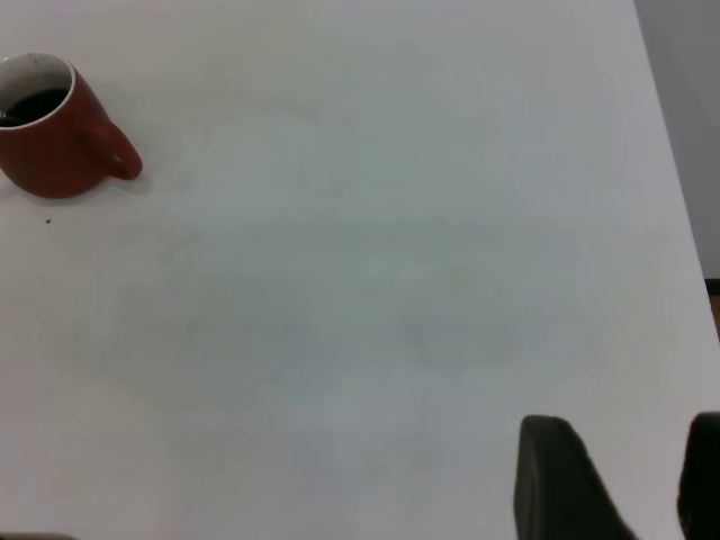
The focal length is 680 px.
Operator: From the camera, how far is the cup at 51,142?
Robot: Roughly 524 millimetres
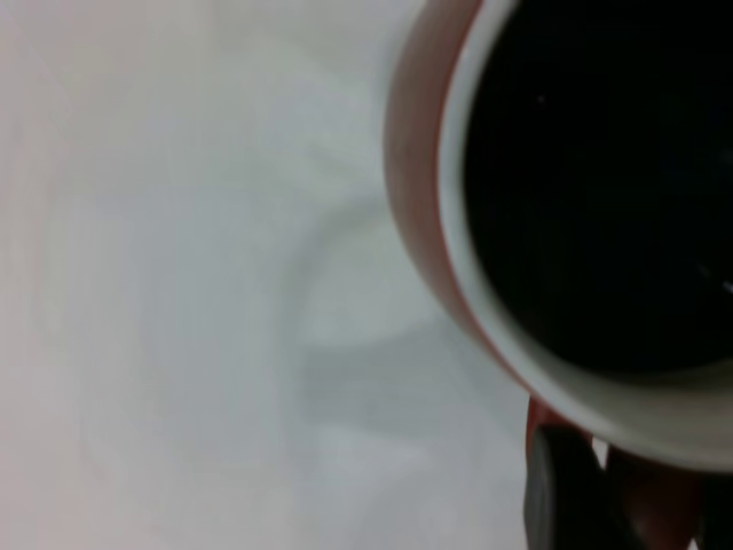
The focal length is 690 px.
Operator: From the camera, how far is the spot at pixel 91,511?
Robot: Roughly 212 millimetres
